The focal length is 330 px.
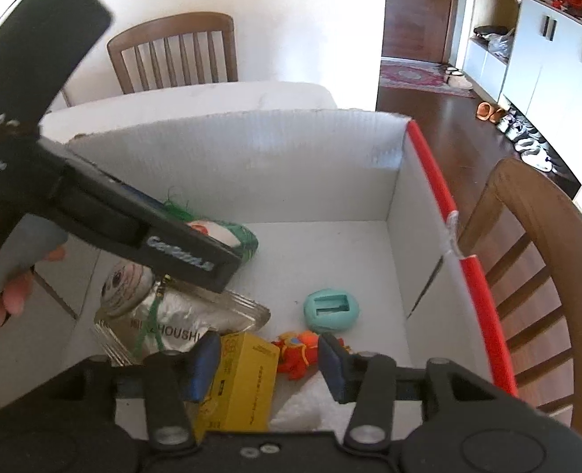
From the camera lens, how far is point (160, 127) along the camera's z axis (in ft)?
0.731

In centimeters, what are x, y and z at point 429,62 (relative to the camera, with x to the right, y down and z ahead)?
(125.4, -158.3, 251.9)

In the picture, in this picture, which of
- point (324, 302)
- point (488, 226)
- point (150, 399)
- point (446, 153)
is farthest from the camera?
point (446, 153)

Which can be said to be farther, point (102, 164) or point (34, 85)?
point (102, 164)

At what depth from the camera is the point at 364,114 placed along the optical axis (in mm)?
218

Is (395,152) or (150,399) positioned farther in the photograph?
(395,152)

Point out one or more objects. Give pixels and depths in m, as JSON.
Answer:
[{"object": "yellow carton", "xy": [247, 382], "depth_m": 0.172}, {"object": "silver foil packet", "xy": [189, 315], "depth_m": 0.197}, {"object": "teal pencil sharpener", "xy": [332, 310], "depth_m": 0.223}]

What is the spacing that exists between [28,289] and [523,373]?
48.7cm

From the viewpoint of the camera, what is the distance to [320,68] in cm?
114.5

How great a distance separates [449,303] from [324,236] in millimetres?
142

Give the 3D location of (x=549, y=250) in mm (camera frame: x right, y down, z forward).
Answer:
(303, 9, 302)

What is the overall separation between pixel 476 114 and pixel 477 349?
2427mm

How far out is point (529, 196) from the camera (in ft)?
1.083

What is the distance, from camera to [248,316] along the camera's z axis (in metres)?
0.215

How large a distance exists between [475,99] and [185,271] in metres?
2.756

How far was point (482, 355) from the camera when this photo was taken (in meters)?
0.120

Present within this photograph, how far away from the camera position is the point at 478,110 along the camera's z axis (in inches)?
77.09

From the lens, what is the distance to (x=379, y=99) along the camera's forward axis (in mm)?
2065
